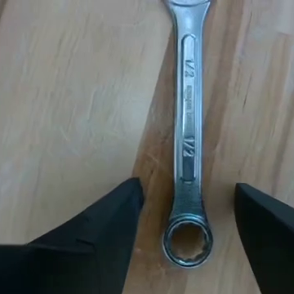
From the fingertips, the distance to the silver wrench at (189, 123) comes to 37 millimetres.
